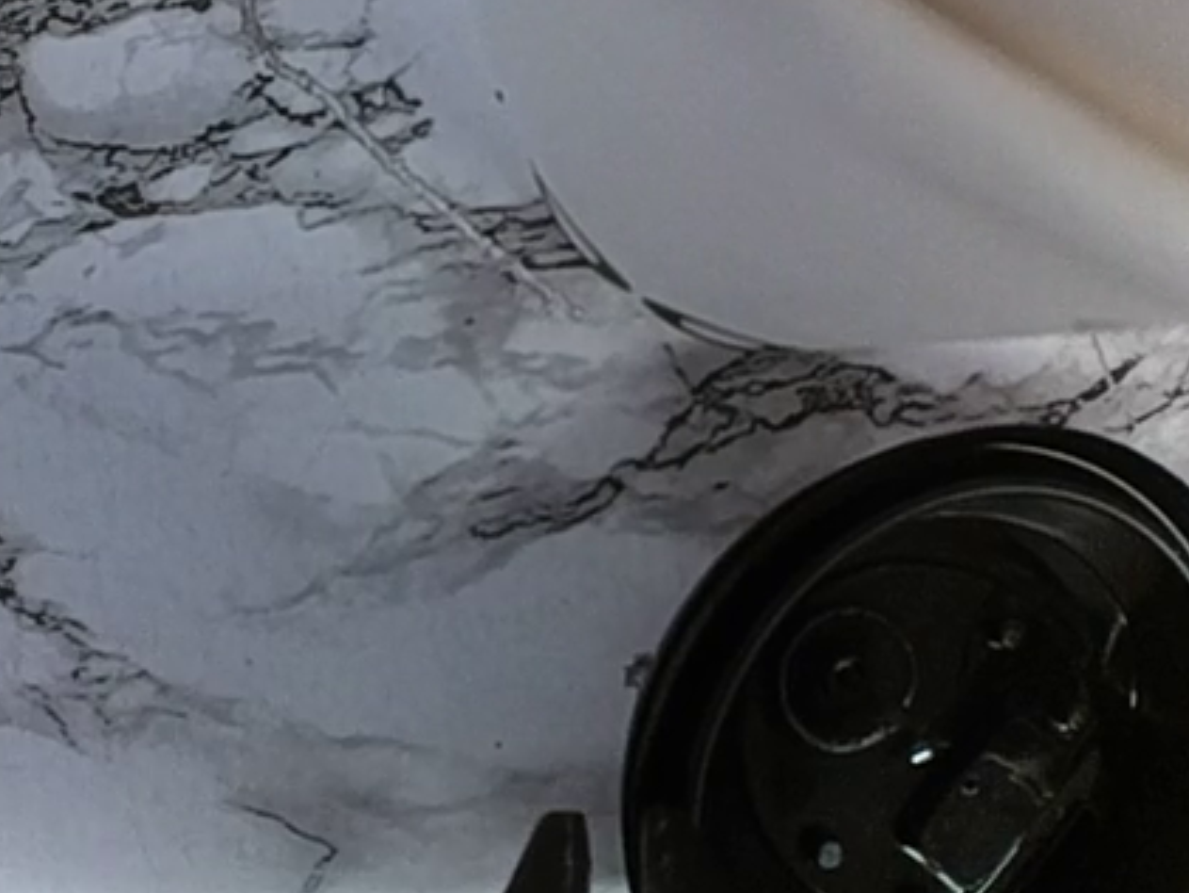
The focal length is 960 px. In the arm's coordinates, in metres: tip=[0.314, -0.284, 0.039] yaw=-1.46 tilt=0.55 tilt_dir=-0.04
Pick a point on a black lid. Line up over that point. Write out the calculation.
Black lid: at (958, 716)
Going straight down, the gripper lands at: (597, 765)
Error right in the image: about 0.045 m
Error up in the image: about 0.008 m
Image right, in the arm's axes = (cos(yaw), sin(yaw)) = (cos(-1.46), sin(-1.46)) = (0.111, -0.994)
Image up, in the arm's axes = (-sin(yaw), cos(yaw)) = (0.994, 0.111)
Move = error right * image right + error up * image up = 0.045 * (0.111, -0.994) + 0.008 * (0.994, 0.111) = (0.013, -0.044) m
Goal = tip + move = (0.314, -0.284) + (0.013, -0.044) = (0.327, -0.328) m
Distance to move = sqrt(0.013^2 + (-0.044)^2) = 0.046 m
Lined up already (within 0.02 m)? 0.046 >= 0.02, so no
